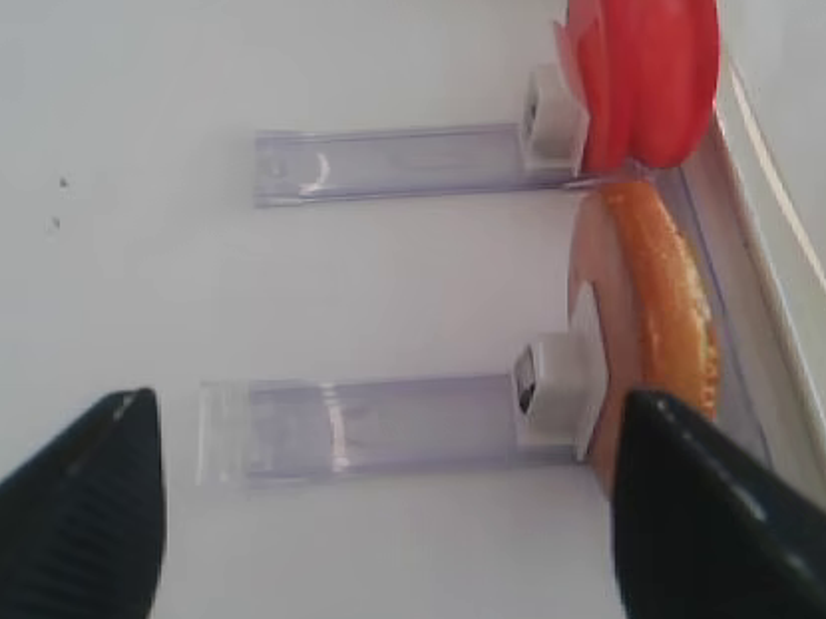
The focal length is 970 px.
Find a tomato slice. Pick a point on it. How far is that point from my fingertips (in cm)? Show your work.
Where the fingertips would meet: at (388, 427), depth ≈ 12.1 cm
Tomato slice: at (671, 16), depth ≈ 33.0 cm
Ahead = object depth - fingertip depth = 33.0 - 12.1 = 20.9 cm
Right of the fingertips ≈ 9.7 cm
Down from the fingertips ≈ -9.1 cm
Straight-line distance = √(ahead² + right² + down²) = √(20.9² + 9.7² + (-9.1)²) = 24.8 cm
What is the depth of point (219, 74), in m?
0.43
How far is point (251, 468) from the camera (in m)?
0.32
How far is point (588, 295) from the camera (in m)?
0.29
